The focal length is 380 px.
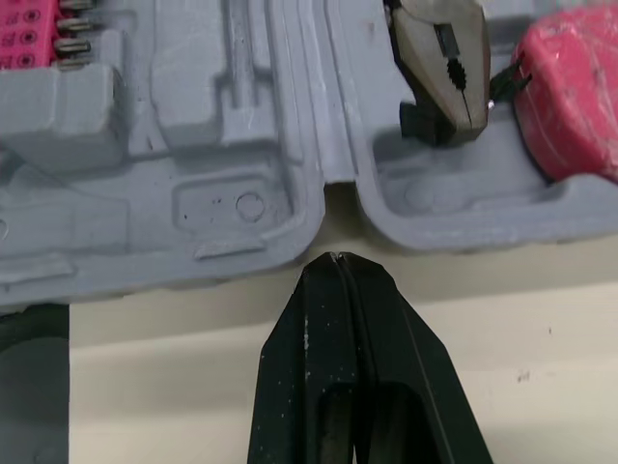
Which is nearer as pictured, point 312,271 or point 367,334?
point 367,334

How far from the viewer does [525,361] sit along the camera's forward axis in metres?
0.097

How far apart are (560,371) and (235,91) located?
0.115m

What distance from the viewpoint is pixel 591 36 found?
9.9 cm

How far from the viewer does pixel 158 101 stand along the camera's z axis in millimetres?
105

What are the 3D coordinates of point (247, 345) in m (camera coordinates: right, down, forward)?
(-0.016, 0.029, 0.098)

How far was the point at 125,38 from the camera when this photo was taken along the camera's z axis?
11.8 centimetres

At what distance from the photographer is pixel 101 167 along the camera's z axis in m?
0.107

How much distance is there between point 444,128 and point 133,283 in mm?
87

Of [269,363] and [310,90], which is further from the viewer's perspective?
[310,90]

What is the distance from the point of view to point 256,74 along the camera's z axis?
4.18 inches

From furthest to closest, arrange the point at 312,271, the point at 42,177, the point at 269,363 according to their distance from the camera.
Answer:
the point at 42,177
the point at 312,271
the point at 269,363

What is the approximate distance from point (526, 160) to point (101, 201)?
119 millimetres

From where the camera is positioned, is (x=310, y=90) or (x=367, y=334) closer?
(x=367, y=334)

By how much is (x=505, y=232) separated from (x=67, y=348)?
0.388 feet

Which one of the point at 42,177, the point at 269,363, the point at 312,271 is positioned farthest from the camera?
the point at 42,177

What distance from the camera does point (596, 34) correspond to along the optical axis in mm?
99

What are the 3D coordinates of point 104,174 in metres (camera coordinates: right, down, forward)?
(-0.058, -0.017, 0.106)

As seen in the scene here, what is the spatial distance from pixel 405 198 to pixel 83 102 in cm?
9.2

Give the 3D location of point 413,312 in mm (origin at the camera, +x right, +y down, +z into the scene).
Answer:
(20, 15, 73)

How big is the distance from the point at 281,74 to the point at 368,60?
0.97 inches

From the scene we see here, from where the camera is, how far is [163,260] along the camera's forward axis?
0.088 m

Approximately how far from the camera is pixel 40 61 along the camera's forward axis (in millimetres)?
109
